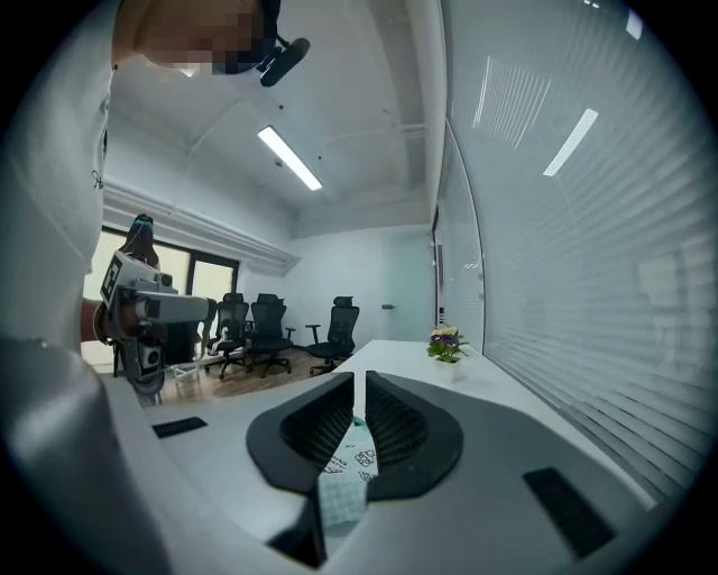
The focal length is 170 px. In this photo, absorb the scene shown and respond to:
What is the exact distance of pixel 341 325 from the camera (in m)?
2.43

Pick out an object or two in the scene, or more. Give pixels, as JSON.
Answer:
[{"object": "pouch", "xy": [346, 461]}]

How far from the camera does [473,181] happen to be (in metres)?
0.73

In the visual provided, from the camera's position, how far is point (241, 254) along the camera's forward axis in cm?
275.5

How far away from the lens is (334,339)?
2448mm

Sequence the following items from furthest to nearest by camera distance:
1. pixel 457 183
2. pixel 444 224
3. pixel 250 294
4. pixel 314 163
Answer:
pixel 250 294
pixel 314 163
pixel 444 224
pixel 457 183

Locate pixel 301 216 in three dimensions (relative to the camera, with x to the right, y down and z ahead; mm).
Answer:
(-1440, -1760, 3786)

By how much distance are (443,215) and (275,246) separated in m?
2.77

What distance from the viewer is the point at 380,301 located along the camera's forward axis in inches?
115.90

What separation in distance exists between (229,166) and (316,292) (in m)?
2.86

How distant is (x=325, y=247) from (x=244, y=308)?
1934mm

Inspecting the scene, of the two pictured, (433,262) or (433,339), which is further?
(433,262)

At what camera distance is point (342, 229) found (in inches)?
132.42

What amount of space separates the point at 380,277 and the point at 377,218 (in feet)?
3.92

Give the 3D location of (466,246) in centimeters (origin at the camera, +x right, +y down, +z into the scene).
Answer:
(69.9, -28.2, 100.4)

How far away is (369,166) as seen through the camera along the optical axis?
2657mm

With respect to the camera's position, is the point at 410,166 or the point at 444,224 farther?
the point at 410,166

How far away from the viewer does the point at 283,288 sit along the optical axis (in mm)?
3668
